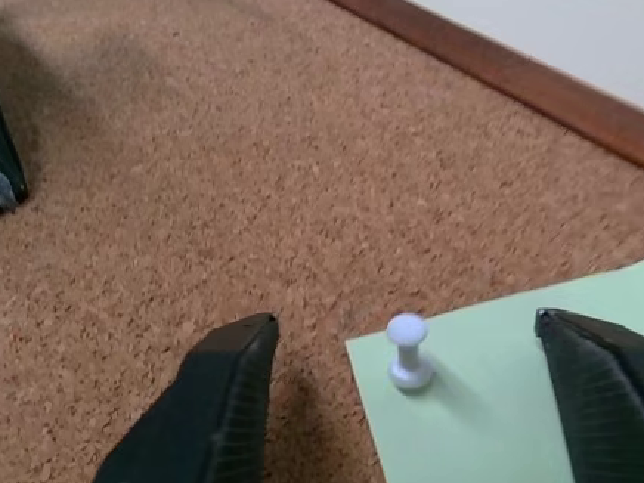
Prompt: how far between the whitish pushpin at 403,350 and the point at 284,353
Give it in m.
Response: The whitish pushpin at 403,350 and the point at 284,353 sit about 0.027 metres from each other.

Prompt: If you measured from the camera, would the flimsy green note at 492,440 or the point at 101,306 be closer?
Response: Measured from the camera, the closer of the flimsy green note at 492,440 and the point at 101,306 is the flimsy green note at 492,440.

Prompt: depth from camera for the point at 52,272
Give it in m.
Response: Relative to the camera, the point at 52,272 sits at a depth of 0.136 metres.

